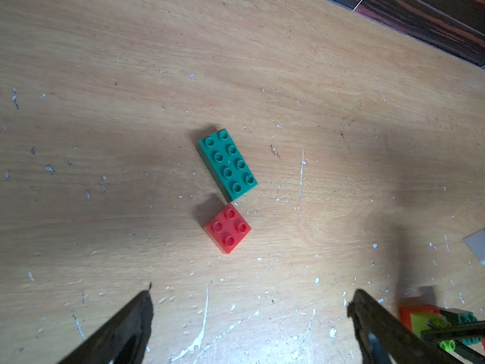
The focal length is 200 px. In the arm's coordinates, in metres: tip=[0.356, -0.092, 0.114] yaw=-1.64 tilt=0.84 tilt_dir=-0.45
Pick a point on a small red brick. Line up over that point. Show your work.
Small red brick: pixel (226, 228)
Going straight down, the gripper lands at: (202, 273)
Gap right in the picture ≈ 0.017 m
Gap up in the picture ≈ 0.037 m
Picture right, in the arm's axes = (cos(yaw), sin(yaw)) = (cos(-1.64), sin(-1.64)) = (-0.069, -0.998)
Picture up, in the arm's axes = (-sin(yaw), cos(yaw)) = (0.998, -0.069)
Move = gap right × picture right + gap up × picture up = 0.017 × (-0.069, -0.998) + 0.037 × (0.998, -0.069) = (0.036, -0.020) m
New position = tip + move = (0.356, -0.092) + (0.036, -0.020) = (0.392, -0.112) m
Distance to move = √(0.036² + (-0.020)²) = 0.041 m
Lined up before the move (within 0.02 m)? 0.041 ≥ 0.02, so no
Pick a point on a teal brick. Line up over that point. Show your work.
Teal brick: pixel (228, 163)
Going straight down, the gripper lands at: (202, 273)
Gap right in the picture ≈ 0.017 m
Gap up in the picture ≈ 0.096 m
Picture right, in the arm's axes = (cos(yaw), sin(yaw)) = (cos(-1.64), sin(-1.64)) = (-0.069, -0.998)
Picture up, in the arm's axes = (-sin(yaw), cos(yaw)) = (0.998, -0.069)
Move = gap right × picture right + gap up × picture up = 0.017 × (-0.069, -0.998) + 0.096 × (0.998, -0.069) = (0.095, -0.024) m
New position = tip + move = (0.356, -0.092) + (0.095, -0.024) = (0.451, -0.116) m
Distance to move = √(0.095² + (-0.024)²) = 0.098 m
Lined up before the move (within 0.02 m)? 0.098 ≥ 0.02, so no
